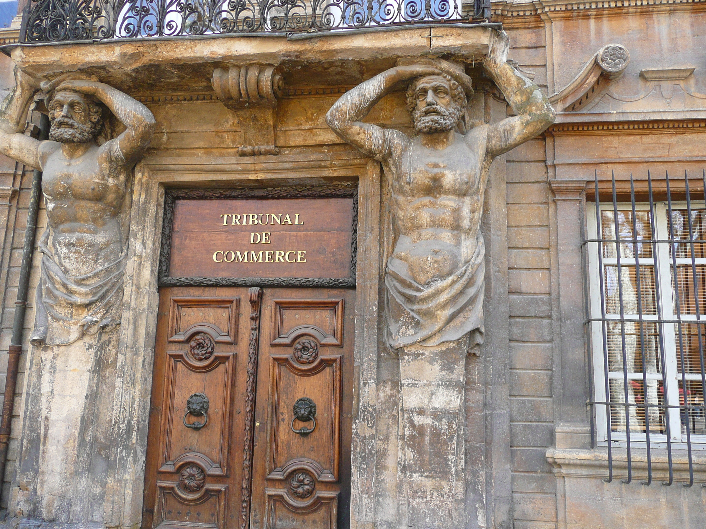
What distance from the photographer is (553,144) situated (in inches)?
188

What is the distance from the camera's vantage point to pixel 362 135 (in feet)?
14.3

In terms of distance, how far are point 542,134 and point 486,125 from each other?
65 centimetres

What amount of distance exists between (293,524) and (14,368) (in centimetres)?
282

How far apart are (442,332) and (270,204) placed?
1992 millimetres

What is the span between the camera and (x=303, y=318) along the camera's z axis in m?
4.81

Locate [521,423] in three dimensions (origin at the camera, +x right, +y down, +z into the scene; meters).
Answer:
(1.31, 1.24, 4.40)

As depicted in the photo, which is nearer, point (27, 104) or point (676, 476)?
point (676, 476)

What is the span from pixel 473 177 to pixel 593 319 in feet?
4.78

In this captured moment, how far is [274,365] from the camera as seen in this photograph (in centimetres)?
474

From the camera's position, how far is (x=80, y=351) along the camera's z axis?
4.54 metres

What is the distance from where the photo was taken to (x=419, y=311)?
4145 mm

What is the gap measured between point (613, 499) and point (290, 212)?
3.42 metres

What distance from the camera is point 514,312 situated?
4.55 meters

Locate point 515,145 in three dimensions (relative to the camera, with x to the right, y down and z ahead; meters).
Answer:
(1.25, -0.91, 4.35)

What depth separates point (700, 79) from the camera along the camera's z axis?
15.8 ft

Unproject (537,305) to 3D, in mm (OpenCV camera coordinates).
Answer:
(1491, 334, 4559)

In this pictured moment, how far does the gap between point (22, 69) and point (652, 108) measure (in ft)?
17.5

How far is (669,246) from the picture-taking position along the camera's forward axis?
15.6 feet
